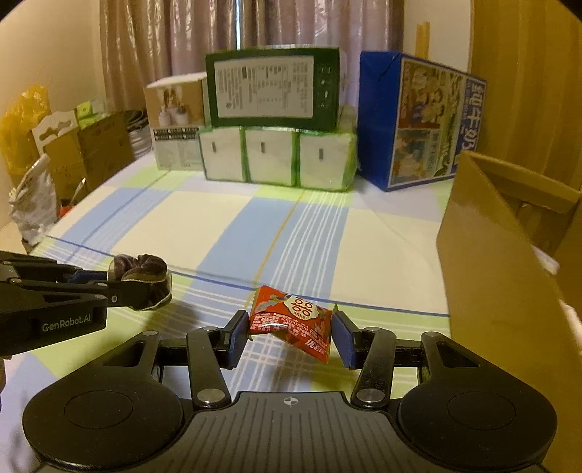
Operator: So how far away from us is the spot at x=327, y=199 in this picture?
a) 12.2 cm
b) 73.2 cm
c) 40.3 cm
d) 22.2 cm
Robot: c) 40.3 cm
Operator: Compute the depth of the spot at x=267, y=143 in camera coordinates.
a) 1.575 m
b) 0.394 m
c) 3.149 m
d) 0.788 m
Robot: b) 0.394 m
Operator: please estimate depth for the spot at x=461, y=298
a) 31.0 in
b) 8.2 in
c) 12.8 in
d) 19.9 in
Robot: b) 8.2 in
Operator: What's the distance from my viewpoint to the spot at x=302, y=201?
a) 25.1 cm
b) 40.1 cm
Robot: b) 40.1 cm
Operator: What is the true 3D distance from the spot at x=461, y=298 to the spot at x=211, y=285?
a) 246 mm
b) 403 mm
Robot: a) 246 mm
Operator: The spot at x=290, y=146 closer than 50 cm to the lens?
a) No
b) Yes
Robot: b) Yes
